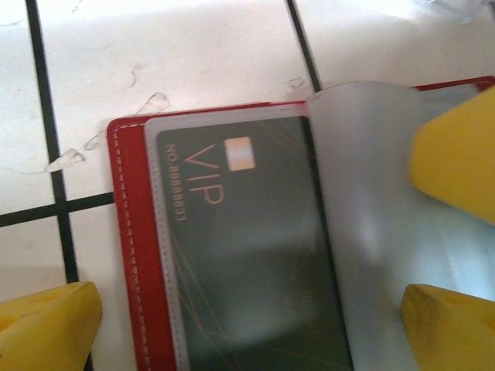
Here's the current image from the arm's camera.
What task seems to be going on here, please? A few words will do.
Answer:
Handling a card in its holder
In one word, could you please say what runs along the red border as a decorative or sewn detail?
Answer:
Stitching
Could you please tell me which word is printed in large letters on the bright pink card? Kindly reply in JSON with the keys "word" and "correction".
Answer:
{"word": "VIP", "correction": "The card is dark grey, not bright pink."}
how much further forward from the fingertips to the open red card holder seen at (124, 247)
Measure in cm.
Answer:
around 0.7 cm
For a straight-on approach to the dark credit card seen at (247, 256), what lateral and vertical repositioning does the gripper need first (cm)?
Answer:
left by 0.1 cm / up by 1.0 cm
